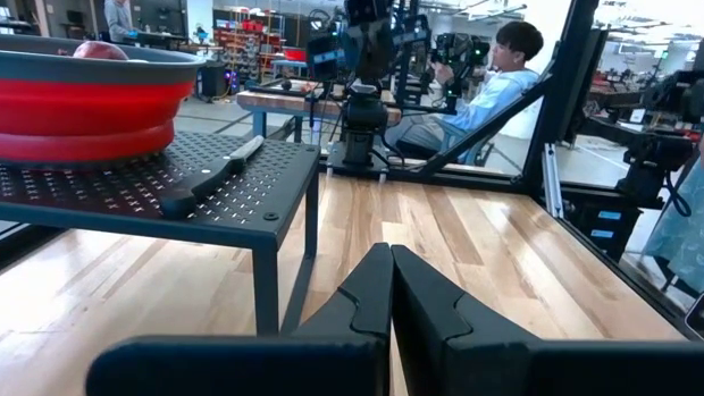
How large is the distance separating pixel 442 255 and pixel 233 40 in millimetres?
4192

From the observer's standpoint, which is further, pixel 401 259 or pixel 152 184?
pixel 152 184

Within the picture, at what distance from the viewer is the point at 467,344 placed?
54 mm

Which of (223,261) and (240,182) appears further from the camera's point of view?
(223,261)

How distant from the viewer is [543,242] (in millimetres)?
549

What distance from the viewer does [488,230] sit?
1.860ft

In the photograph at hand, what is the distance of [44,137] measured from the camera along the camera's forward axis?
0.268 metres

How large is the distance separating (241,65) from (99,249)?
4.058 metres

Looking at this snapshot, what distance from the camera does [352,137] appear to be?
0.740 meters

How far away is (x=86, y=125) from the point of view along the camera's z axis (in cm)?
27.1

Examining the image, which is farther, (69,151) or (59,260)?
(59,260)

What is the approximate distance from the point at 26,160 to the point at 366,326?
0.327 metres

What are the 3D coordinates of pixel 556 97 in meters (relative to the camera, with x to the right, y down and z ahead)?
(0.400, -0.197, 0.708)

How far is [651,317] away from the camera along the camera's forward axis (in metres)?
0.409

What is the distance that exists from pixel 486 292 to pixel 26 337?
17.36 inches

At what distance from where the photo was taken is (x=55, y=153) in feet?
0.901

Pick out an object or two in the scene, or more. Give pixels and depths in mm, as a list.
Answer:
- black-handled knife (214, 177): 272 mm

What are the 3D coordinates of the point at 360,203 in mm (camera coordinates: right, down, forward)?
(15, 10, 615)
